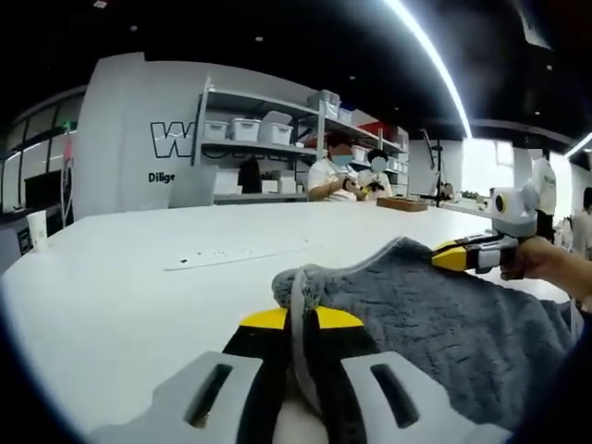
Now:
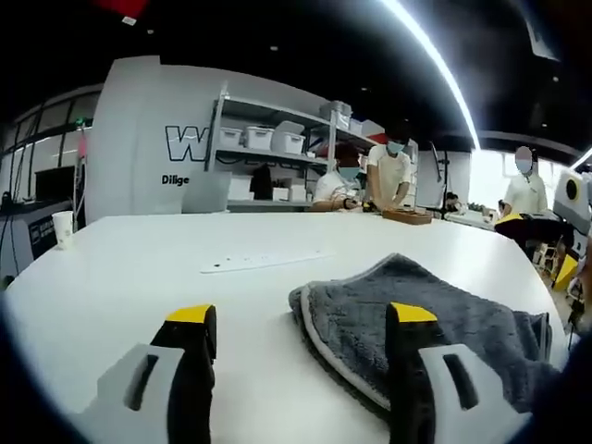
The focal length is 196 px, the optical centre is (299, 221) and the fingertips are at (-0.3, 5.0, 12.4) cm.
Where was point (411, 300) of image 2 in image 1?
[427, 295]
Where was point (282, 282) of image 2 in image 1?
[262, 276]
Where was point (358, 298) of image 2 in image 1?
[360, 296]
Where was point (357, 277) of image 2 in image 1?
[357, 267]
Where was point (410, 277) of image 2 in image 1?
[422, 267]
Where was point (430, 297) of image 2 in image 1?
[451, 291]
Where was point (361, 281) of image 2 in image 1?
[362, 273]
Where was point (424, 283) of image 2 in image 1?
[440, 273]
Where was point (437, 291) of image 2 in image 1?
[456, 283]
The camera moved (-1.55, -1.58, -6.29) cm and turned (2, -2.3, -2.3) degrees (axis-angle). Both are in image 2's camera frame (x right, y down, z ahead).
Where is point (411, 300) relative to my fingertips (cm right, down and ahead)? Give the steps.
In image 1: (427, 295)
Lens distortion: large, but it mostly cancels out here
Corrected for the turn = (427, 295) rotated by (-2, 2.3, 2.3) degrees = (437, 311)
Disparity in x = 437 - 411 = 26 px
Pixels from centre = 437 - 299 = 138 px
Depth = (focal length * move right - pixels from centre * move ahead) / disparity = (196 * (-1.55) - 138 * (-6.29)) / 26 = (-303.8 - (-868.02)) / 26 = 564.22 / 26 = 21.7 cm
Right of the camera ≈ 15.0 cm
Down from the camera ≈ 10.6 cm
Offset = (right, down, depth) - fingertips = (15.0, 10.6, 21.7) - (-0.3, 5.0, 12.4) = (15.3, 5.6, 9.3) cm
Would the fingertips close on that exact spot? no
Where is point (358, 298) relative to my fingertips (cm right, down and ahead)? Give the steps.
In image 1: (360, 296)
Lens distortion: too large to triangulate
Estimated depth ≈ 21.4 cm
Right of the camera ≈ 7.0 cm
Down from the camera ≈ 9.2 cm
Offset = (right, down, depth) - fingertips = (7.0, 9.2, 21.4) - (-0.3, 5.0, 12.4) = (7.3, 4.2, 9.0) cm
Would the fingertips close on that exact spot? no
